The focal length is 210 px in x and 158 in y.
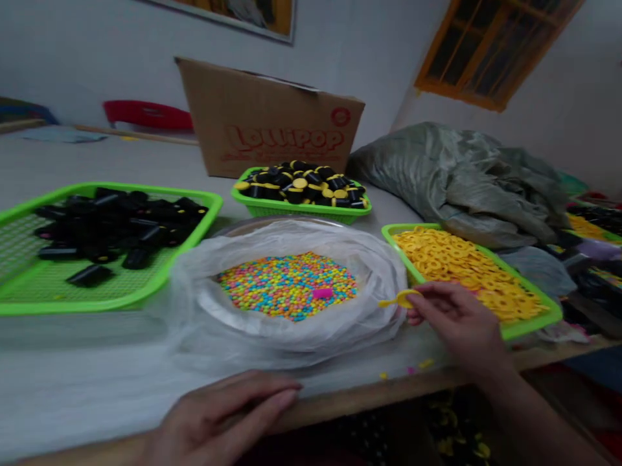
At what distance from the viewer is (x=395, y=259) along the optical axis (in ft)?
1.110

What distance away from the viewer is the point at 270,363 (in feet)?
0.886

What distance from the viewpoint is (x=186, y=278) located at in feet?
0.978

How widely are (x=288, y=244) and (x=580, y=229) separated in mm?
1153

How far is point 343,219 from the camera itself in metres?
0.568

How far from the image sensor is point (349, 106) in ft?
1.969

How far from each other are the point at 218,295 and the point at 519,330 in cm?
50.4

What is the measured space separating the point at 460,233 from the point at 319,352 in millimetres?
471

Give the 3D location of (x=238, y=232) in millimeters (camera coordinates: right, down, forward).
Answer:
(-128, -2, 412)

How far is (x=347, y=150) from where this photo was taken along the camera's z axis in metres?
0.713

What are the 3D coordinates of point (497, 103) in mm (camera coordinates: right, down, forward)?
(1389, -1294, 1329)

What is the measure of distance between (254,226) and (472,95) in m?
1.981

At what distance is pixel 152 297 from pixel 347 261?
287 millimetres

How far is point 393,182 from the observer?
2.604 ft

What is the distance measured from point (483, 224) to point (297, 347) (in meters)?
0.510

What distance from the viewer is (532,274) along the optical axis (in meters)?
0.372

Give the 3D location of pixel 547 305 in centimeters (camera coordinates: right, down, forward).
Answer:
(45.5, 18.8, 32.7)

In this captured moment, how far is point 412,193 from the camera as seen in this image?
26.73 inches
